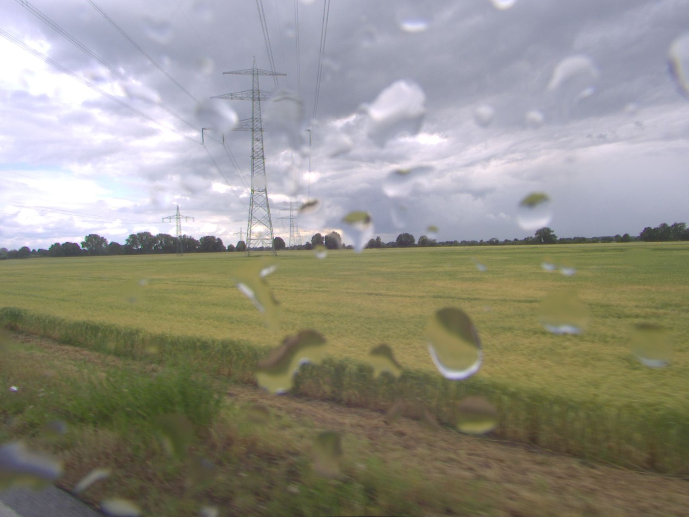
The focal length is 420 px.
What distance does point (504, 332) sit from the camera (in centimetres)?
1018

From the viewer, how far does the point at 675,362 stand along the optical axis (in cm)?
706

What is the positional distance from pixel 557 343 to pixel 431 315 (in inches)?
199

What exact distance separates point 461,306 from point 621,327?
5579 millimetres

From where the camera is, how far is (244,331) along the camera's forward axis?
438 inches

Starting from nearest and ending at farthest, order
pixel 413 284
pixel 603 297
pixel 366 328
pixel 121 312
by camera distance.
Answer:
pixel 366 328 < pixel 121 312 < pixel 603 297 < pixel 413 284

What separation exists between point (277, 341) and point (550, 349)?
5.67 metres

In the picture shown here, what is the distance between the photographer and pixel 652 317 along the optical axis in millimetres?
12948

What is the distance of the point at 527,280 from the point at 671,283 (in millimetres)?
7892

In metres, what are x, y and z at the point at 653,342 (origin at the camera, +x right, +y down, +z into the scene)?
(6.69, 1.75, 8.84)

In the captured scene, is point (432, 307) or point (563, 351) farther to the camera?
point (432, 307)

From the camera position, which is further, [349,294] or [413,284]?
[413,284]

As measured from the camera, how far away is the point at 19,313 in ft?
49.5

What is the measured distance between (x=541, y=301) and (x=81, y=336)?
16.0 meters

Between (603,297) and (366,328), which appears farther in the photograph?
(603,297)

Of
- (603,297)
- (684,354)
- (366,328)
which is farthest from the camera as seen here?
(603,297)

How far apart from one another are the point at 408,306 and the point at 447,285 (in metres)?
10.2

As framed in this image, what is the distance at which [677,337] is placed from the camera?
917cm

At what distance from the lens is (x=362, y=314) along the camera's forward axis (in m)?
13.8

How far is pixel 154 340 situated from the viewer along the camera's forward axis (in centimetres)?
1027

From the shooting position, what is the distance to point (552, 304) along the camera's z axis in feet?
52.0

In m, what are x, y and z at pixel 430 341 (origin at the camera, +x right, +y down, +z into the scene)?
(1.93, 1.79, 9.35)

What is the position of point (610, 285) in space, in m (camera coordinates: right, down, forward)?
(14.86, 1.45, 22.90)
